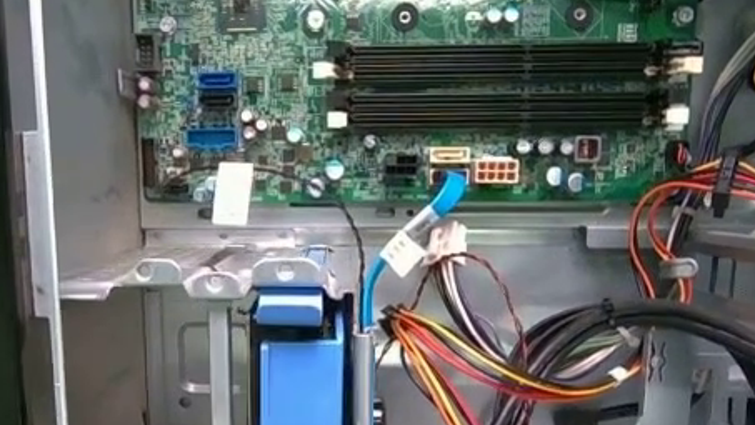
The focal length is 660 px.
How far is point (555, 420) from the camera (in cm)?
32.7
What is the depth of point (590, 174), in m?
0.29
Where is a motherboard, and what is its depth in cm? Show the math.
Pixel: (365, 40)
Edges: (137, 44), (695, 44)
Apparent span = 695 - 137 = 558 px
Actual span ≈ 23.8 cm
Depth = focal length · actual span / apparent span = 660 · 23.8 / 558 = 28.2 cm
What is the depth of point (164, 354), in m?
0.33
